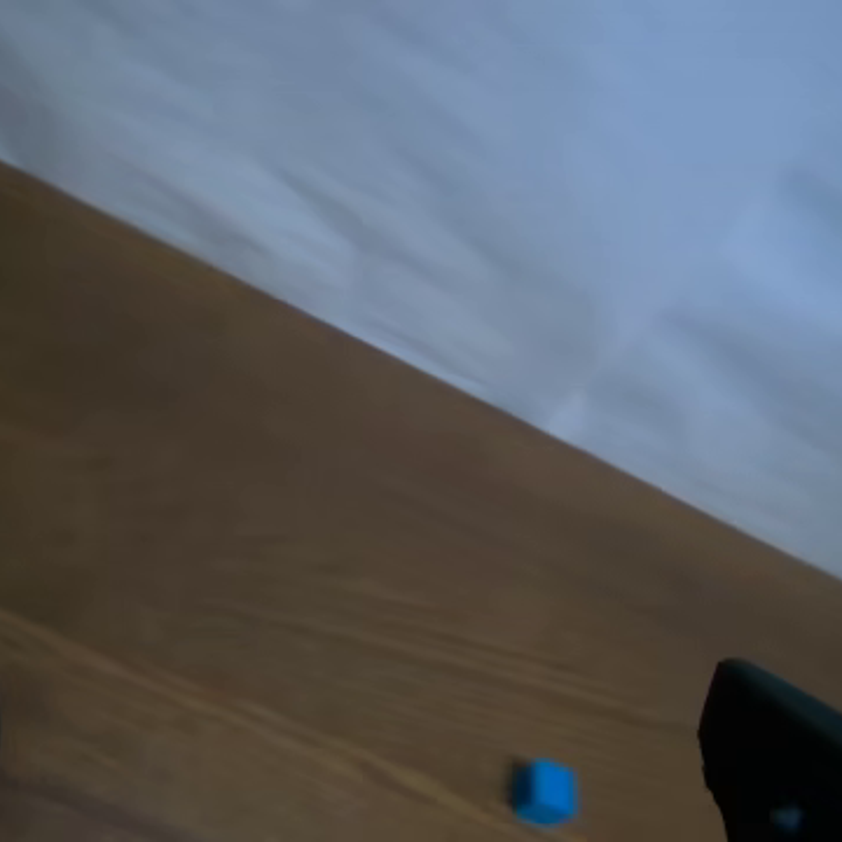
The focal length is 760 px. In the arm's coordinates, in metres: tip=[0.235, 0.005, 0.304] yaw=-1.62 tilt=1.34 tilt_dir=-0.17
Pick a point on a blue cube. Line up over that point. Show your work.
Blue cube: at (543, 791)
Where the gripper would land: below the image
Gap right in the image ≈ 0.256 m
Gap up in the image ≈ 0.147 m
Image right, in the arm's axes = (cos(yaw), sin(yaw)) = (cos(-1.62), sin(-1.62)) = (-0.049, -0.999)
Image up, in the arm's axes = (-sin(yaw), cos(yaw)) = (0.999, -0.049)
Move = gap right × image right + gap up × image up = 0.256 × (-0.049, -0.999) + 0.147 × (0.999, -0.049) = (0.134, -0.263) m
Goal = tip + move = (0.235, 0.005) + (0.134, -0.263) = (0.369, -0.258) m
Length of the move = √(0.134² + (-0.263)²) = 0.295 m
Already lined up (within 0.02 m)? 0.295 ≥ 0.02, so no
